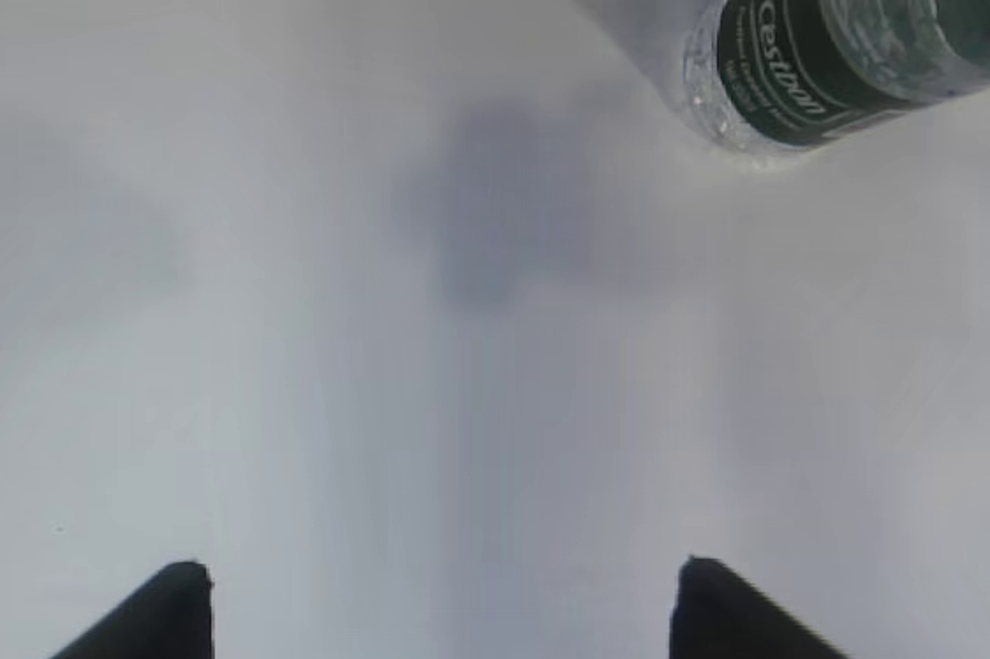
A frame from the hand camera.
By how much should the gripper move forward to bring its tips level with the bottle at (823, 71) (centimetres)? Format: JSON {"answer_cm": 13}
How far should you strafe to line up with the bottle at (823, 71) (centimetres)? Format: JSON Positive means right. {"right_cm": 10}
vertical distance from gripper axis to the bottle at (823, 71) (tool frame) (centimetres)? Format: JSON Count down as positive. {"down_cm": -7}
